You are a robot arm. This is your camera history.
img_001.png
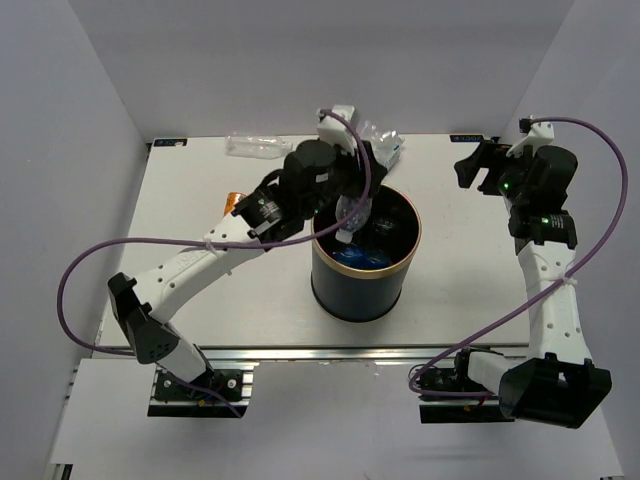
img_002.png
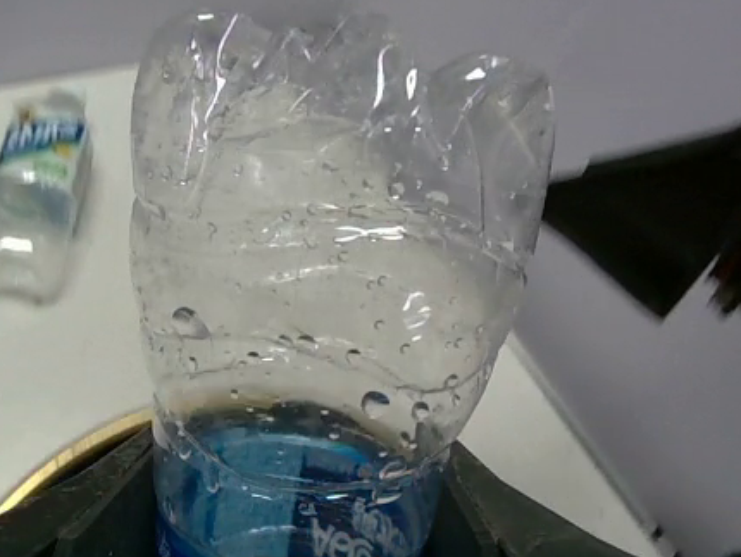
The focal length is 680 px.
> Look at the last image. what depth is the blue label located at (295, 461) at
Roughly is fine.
Estimated at 108 mm.
